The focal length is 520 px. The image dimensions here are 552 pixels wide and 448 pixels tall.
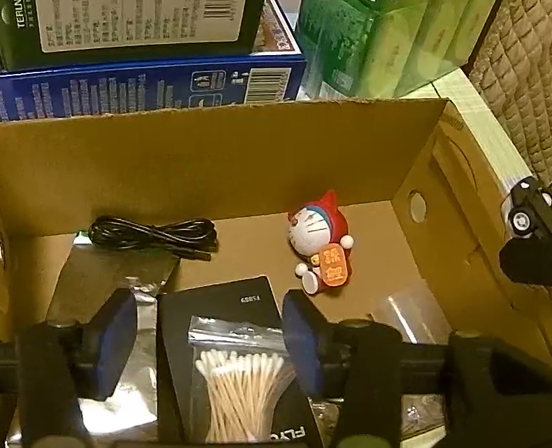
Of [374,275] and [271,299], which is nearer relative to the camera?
[271,299]

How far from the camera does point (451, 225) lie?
38.1 centimetres

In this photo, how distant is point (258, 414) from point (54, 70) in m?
0.273

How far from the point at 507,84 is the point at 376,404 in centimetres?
75.2

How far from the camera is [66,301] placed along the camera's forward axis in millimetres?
335

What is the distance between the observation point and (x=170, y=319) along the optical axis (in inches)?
11.93

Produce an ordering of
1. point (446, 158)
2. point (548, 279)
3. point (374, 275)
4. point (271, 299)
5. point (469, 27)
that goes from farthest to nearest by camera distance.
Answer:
point (469, 27) > point (374, 275) > point (446, 158) > point (271, 299) > point (548, 279)

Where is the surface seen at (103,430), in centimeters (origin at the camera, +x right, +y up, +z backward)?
(-8.5, -10.8, -24.1)

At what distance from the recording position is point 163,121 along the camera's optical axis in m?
0.298

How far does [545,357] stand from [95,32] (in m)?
0.366

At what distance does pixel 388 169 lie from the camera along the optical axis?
16.22 inches

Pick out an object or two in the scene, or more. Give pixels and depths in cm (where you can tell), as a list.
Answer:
- small cat figurine (321, 245): 38.1 cm
- blue carton (142, 81): 37.8 cm
- silver foil pouch (143, 377): 26.4 cm
- black cable (156, 236)
- cardboard box (205, 144): 32.6 cm

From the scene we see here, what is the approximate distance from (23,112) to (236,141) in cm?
17.3

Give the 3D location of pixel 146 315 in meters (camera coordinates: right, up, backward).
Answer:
(-0.073, -0.053, -0.289)

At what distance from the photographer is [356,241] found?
43.2 cm

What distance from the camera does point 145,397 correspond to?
0.257 meters

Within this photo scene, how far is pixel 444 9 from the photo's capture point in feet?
1.542

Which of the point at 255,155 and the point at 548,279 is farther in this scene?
the point at 255,155
